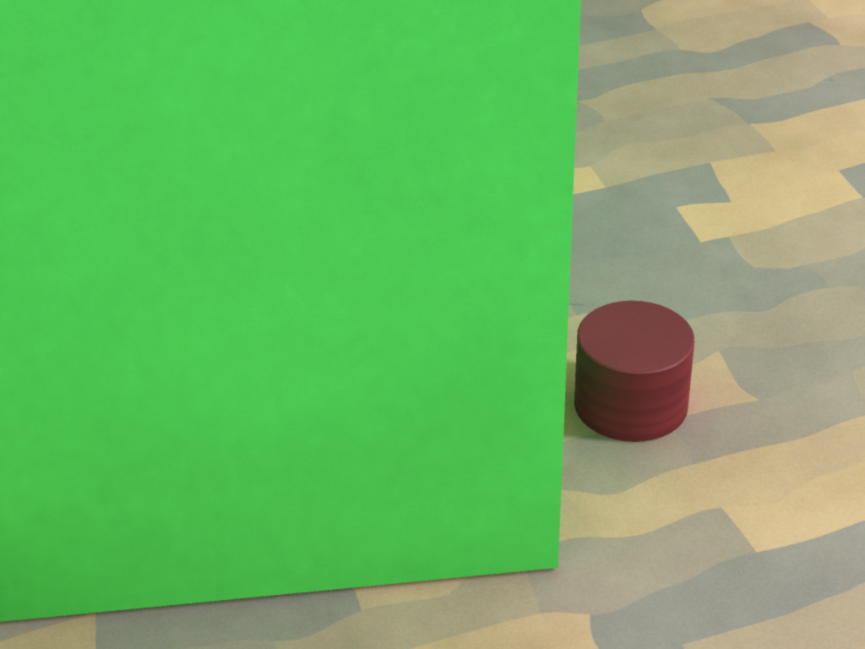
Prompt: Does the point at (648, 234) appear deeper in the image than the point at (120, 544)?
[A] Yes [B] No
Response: [A]

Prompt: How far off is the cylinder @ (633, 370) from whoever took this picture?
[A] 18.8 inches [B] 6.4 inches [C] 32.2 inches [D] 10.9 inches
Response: [A]

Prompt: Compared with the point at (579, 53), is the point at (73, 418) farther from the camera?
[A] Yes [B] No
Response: [B]

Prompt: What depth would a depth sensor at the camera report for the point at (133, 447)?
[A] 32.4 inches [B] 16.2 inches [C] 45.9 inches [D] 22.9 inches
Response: [B]

